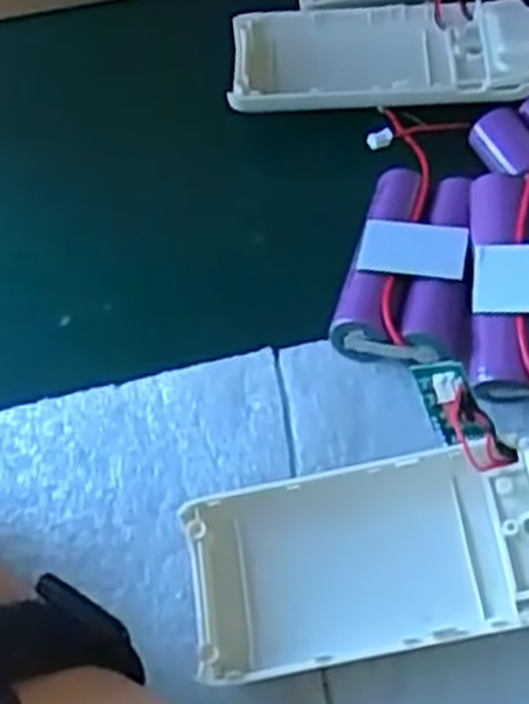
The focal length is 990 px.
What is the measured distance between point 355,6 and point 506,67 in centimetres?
6.2

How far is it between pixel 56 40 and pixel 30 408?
17.0 centimetres

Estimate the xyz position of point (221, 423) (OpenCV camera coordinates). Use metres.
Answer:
(-0.011, 0.019, 0.282)

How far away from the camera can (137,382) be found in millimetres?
293

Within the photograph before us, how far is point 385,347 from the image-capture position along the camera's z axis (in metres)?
0.277

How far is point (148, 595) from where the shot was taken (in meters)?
0.263

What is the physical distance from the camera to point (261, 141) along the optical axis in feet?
1.248

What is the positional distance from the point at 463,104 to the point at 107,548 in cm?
17.5

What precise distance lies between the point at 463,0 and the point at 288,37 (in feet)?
0.210

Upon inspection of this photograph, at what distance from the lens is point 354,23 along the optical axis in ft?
1.121

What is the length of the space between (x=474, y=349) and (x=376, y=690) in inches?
3.50

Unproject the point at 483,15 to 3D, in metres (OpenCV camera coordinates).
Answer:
(0.075, -0.116, 0.327)

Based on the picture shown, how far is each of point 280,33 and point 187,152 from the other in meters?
0.067

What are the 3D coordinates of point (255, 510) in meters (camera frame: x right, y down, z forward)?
(-0.002, 0.038, 0.252)

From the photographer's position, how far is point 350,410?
0.278m

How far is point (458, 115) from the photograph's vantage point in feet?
1.053

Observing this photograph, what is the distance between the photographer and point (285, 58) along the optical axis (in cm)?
35.8

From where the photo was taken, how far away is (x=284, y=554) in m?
0.253
